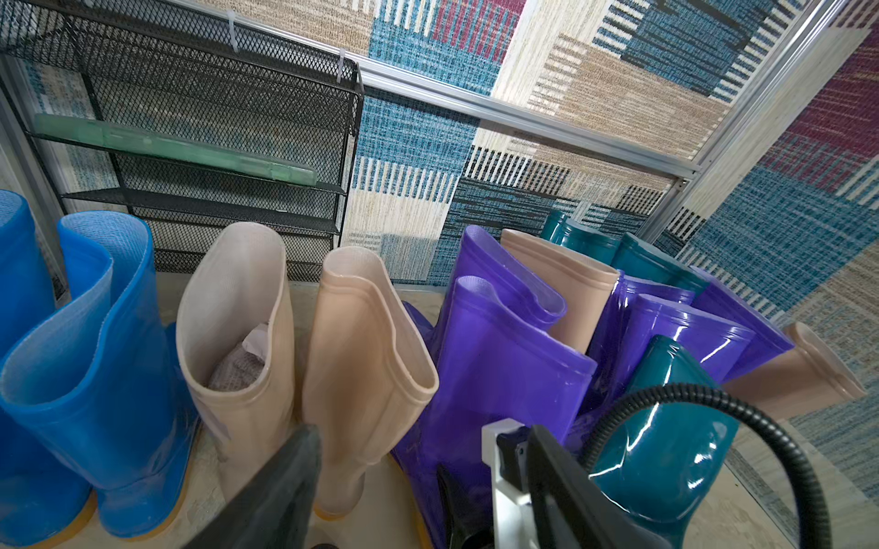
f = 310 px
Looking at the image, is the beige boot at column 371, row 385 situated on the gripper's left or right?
Left
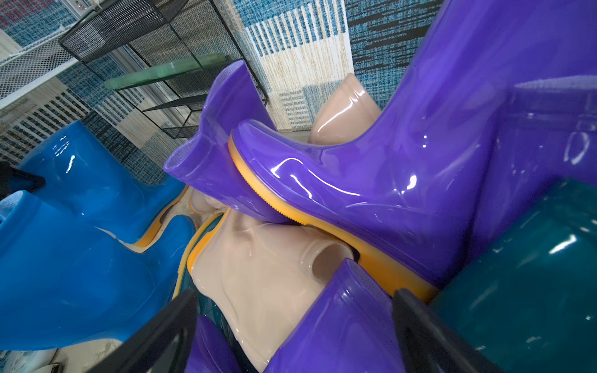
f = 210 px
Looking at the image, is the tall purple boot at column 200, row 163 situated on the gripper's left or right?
Left
